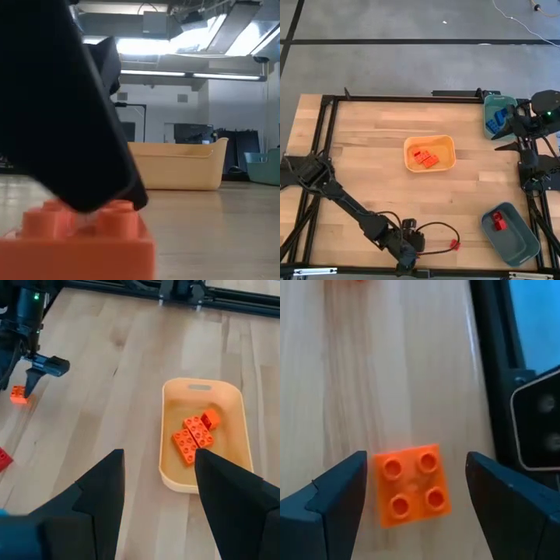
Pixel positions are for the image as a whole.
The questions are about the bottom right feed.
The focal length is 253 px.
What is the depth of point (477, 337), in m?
0.179
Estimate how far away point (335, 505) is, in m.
0.072
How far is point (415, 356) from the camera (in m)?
0.164
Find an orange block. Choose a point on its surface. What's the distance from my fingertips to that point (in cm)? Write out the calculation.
Where the fingertips would meet: at (415, 467), depth ≈ 11.0 cm
Orange block: at (413, 484), depth ≈ 12.5 cm
Ahead = object depth − fingertip depth = 12.5 − 11.0 = 1.5 cm
Right of the fingertips ≈ 0.0 cm
Down from the fingertips ≈ 1.1 cm
Straight-line distance = √(ahead² + right² + down²) = √(1.5² + 0.0² + 1.1²) = 1.9 cm
